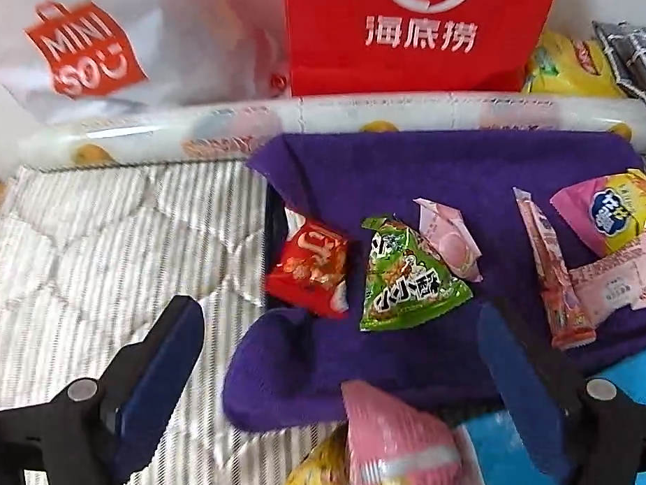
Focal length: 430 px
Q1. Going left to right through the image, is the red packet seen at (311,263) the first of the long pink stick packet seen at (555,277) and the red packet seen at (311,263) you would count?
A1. yes

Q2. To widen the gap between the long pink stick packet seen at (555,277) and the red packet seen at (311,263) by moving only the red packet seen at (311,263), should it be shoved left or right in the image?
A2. left

